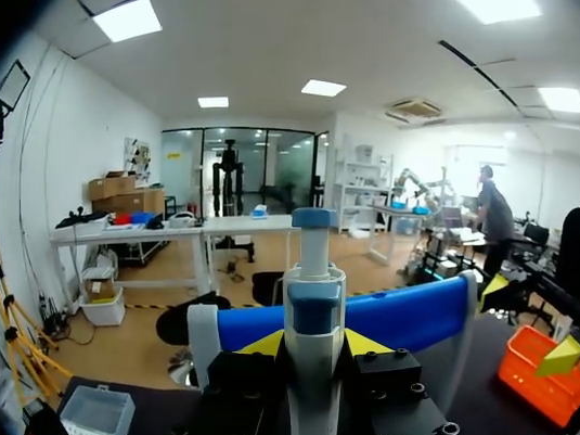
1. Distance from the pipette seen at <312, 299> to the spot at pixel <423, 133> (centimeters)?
Around 604.8 cm.
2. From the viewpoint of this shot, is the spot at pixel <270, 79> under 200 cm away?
nope
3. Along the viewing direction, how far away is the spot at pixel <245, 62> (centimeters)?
248.2 cm.
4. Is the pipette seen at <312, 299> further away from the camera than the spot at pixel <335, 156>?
nope
